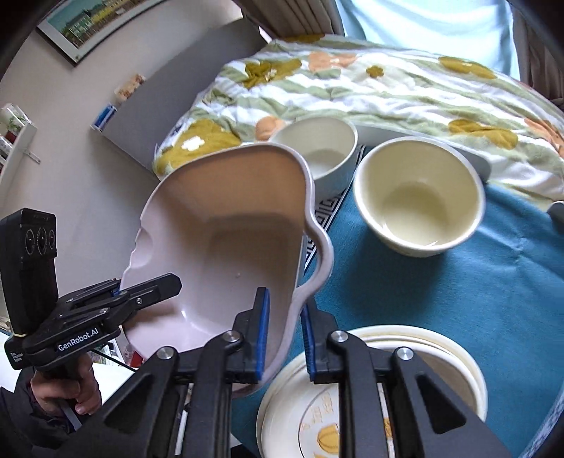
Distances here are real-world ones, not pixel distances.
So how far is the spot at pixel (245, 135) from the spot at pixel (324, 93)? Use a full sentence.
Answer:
Measured point to point, the spot at pixel (245, 135) and the spot at pixel (324, 93) are 0.321 meters apart.
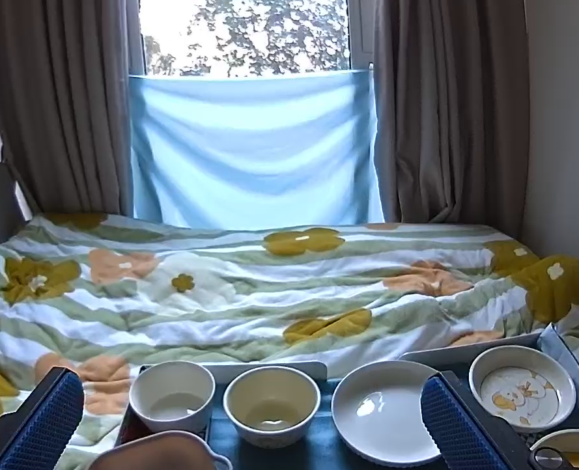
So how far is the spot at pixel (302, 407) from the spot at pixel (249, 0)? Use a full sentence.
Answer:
Measured point to point, the spot at pixel (302, 407) and the spot at pixel (249, 0) are 1.514 meters apart.
